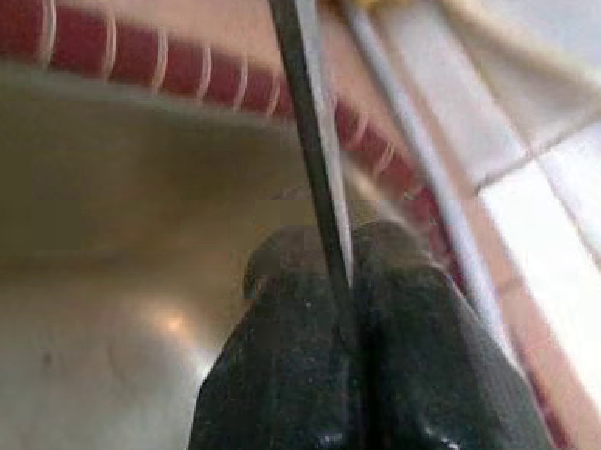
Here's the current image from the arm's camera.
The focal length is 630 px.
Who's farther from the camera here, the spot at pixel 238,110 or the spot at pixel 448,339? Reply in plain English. The more distant is the spot at pixel 238,110.
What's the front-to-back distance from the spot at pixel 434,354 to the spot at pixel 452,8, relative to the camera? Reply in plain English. Close to 0.291m.
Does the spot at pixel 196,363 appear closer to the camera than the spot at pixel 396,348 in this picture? no
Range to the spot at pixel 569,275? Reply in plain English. Estimated at 0.333m.
